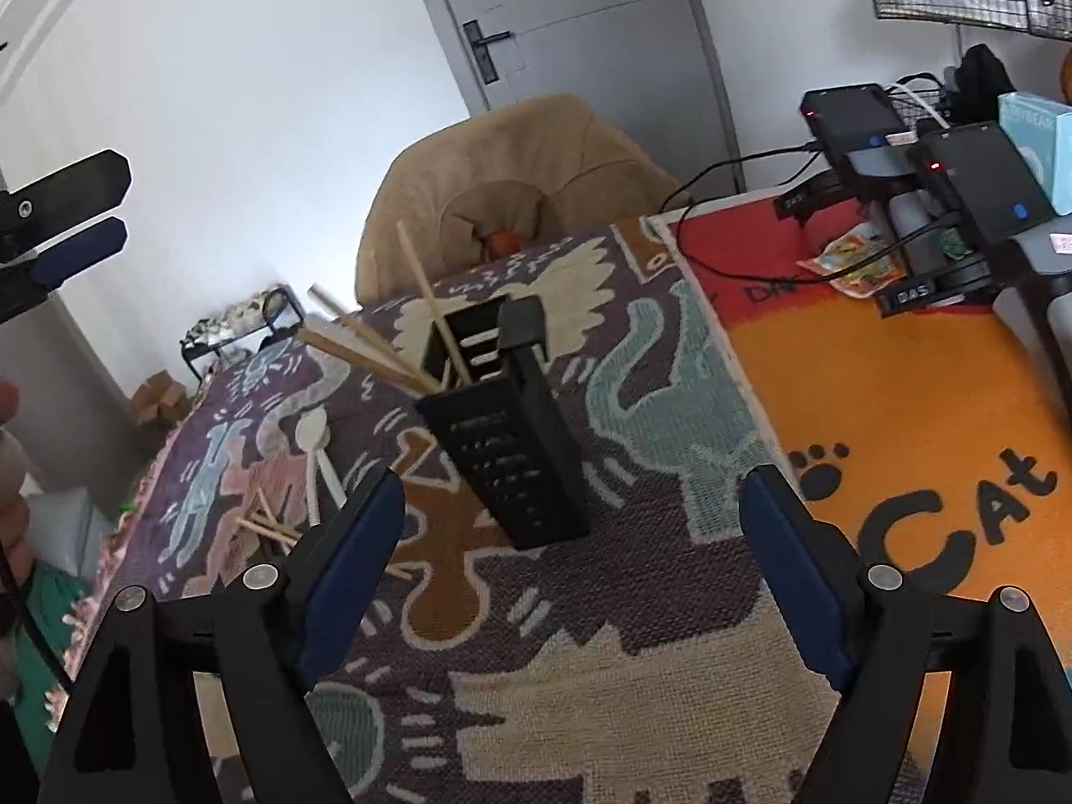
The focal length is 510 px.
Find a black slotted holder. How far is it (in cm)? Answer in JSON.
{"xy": [501, 429], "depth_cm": 22.5}
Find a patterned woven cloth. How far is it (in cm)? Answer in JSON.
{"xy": [615, 685], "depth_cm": 19.4}
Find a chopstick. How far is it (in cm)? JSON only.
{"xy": [455, 355], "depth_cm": 26.2}
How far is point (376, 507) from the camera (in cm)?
9.6
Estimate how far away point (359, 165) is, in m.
1.70
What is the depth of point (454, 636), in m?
0.24
